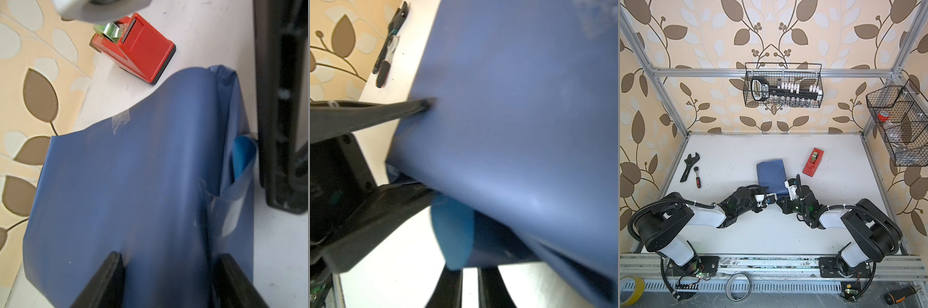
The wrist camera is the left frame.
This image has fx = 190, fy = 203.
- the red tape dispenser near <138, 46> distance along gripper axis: 22.1 centimetres.
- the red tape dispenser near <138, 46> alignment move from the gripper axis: Left by 3.9 centimetres, up by 9.5 centimetres.
